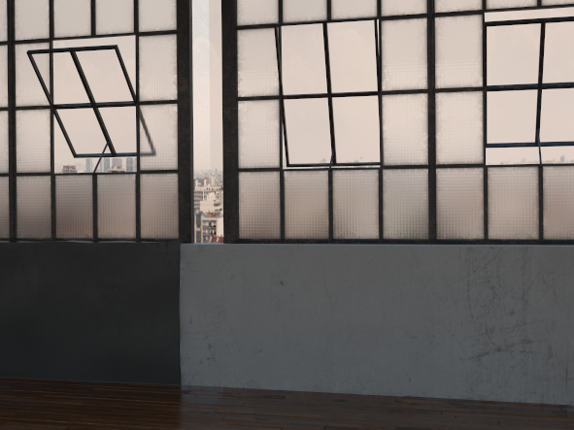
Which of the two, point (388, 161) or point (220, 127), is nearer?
point (388, 161)

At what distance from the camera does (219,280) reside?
533cm

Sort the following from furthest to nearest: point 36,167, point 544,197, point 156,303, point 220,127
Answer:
point 220,127 > point 36,167 > point 156,303 > point 544,197

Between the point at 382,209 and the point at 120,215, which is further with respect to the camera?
the point at 120,215

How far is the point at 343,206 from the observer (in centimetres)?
530

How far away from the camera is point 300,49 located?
5.24 m

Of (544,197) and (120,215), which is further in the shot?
(120,215)

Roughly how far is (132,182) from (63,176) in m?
0.50

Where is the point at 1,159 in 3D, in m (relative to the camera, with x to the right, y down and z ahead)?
(-1.96, -0.38, 5.81)

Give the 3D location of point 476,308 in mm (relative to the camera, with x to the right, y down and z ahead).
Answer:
(1083, 534, 5001)

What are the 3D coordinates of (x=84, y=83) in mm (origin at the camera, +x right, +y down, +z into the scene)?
(-1309, -849, 5510)

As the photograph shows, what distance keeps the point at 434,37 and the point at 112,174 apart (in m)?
2.22

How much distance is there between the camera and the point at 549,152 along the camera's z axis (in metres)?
25.2

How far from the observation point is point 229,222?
5429 mm

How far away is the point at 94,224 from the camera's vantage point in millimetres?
5651

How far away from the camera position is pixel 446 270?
5032 millimetres

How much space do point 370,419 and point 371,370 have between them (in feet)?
2.00

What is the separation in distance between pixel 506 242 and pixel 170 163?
2.14 meters

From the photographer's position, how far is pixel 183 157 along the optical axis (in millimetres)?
5490

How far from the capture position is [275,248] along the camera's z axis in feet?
17.2

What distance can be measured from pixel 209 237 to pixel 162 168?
93.0 ft

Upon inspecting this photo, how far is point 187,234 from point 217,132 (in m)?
28.4

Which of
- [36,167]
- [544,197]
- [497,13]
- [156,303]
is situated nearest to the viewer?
[544,197]
